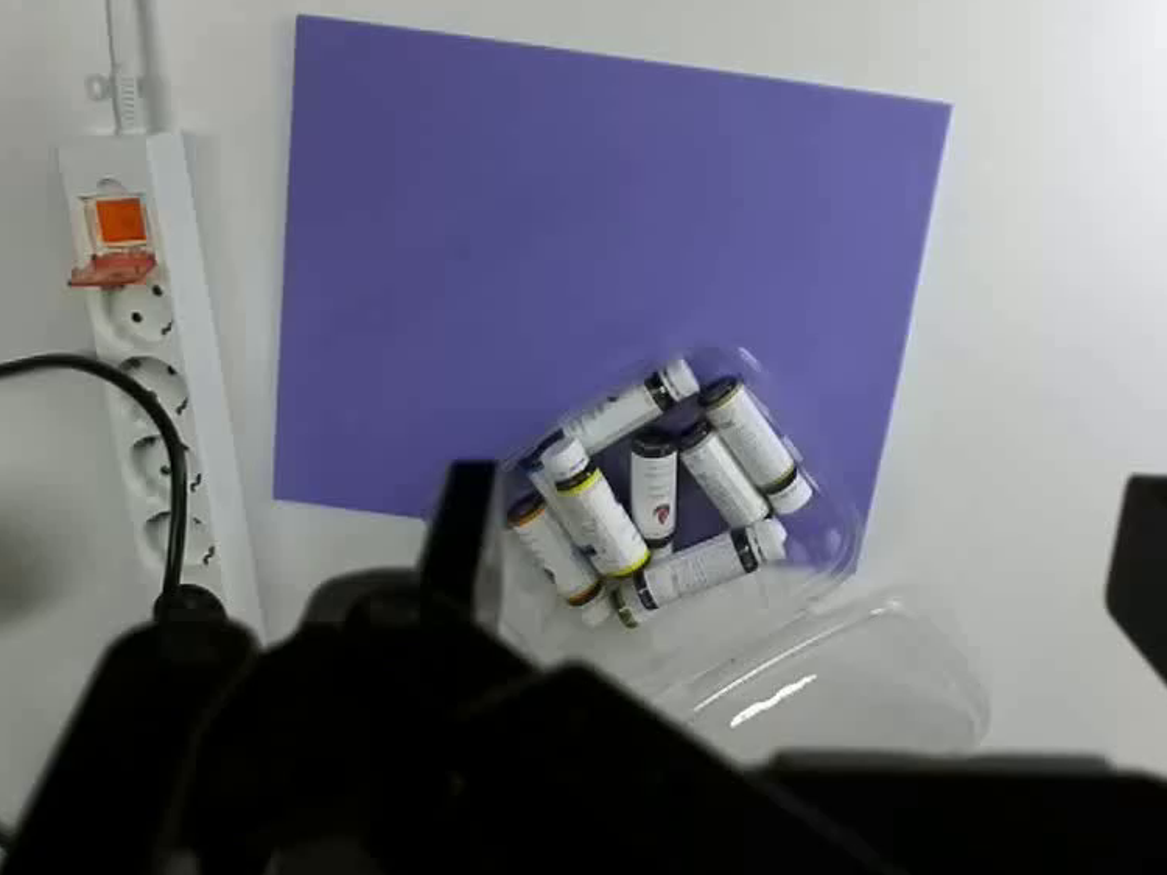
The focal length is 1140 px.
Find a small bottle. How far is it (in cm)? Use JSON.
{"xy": [736, 498], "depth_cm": 59.7}
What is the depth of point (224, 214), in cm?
58.4
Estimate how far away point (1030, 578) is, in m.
0.637
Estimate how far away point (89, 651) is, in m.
0.661
